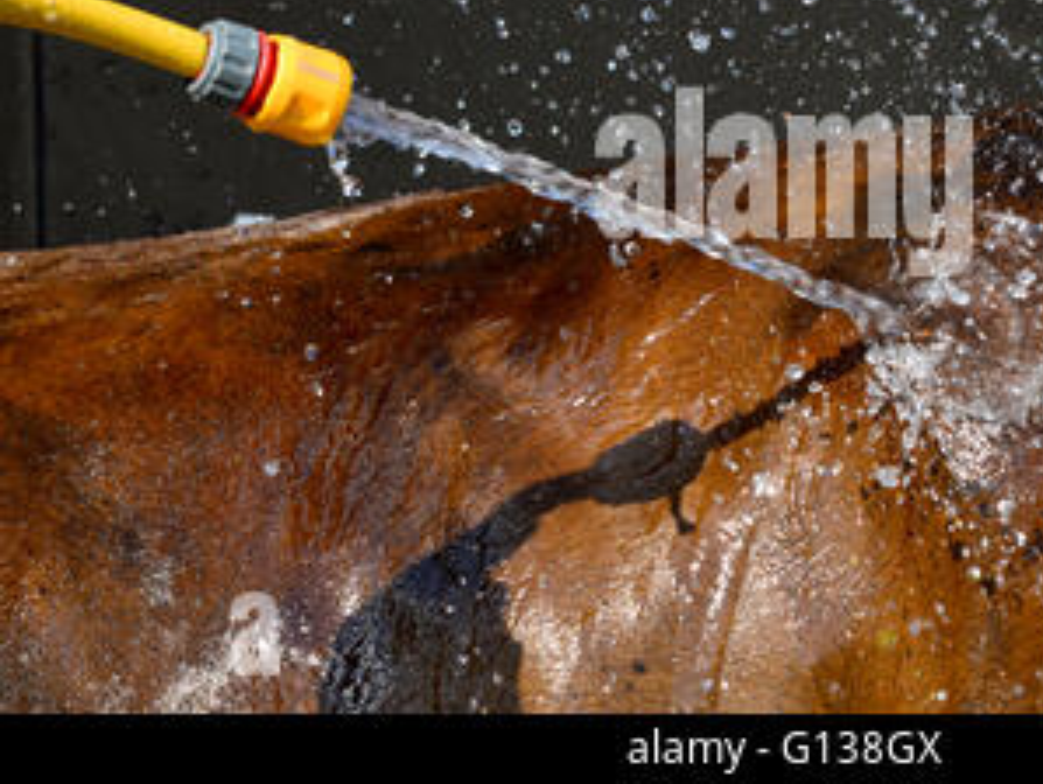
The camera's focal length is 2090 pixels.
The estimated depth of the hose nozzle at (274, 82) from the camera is 849 mm.
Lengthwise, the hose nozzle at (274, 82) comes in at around 60 mm.
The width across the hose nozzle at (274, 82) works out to 40 mm.
